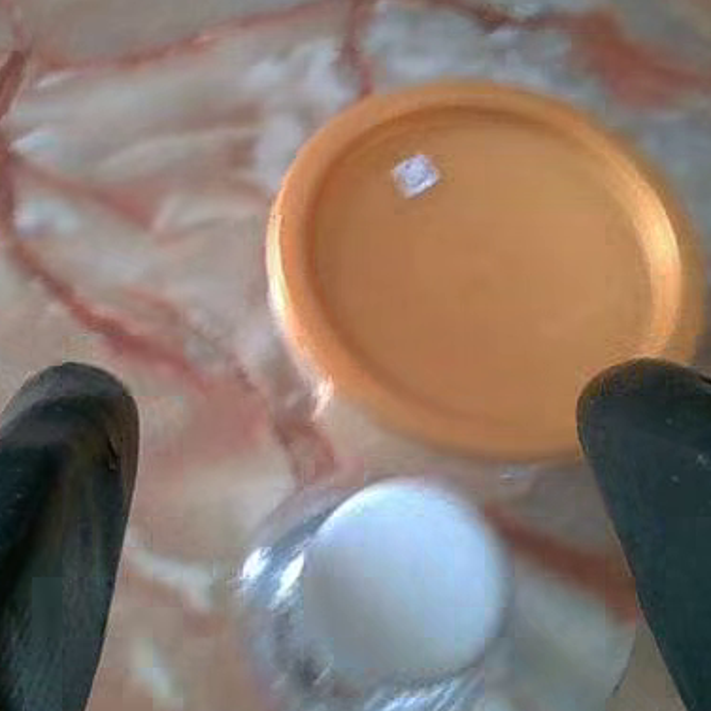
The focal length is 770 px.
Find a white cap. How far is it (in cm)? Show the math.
Pixel: (406, 578)
Edges: (300, 583), (510, 583)
Span in pixels = 510 - 300 = 210 px
True span ≈ 2.8 cm
Depth = focal length · true span / span in pixels = 770 · 2.8 / 210 = 10.3 cm
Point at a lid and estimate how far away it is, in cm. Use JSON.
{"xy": [478, 251], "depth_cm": 23.0}
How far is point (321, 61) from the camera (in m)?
0.330
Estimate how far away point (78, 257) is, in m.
0.282
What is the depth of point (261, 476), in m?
0.249
